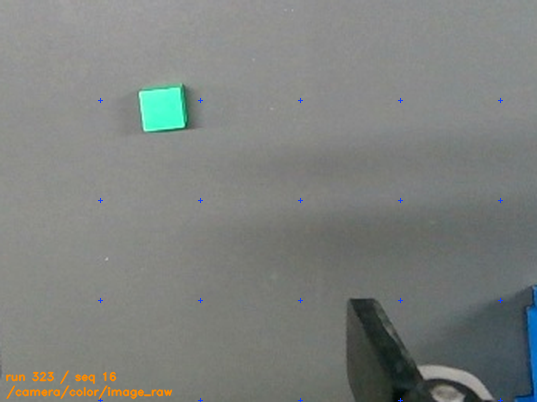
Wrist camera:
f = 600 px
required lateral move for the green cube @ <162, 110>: left
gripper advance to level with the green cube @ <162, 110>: 37.1 centimetres
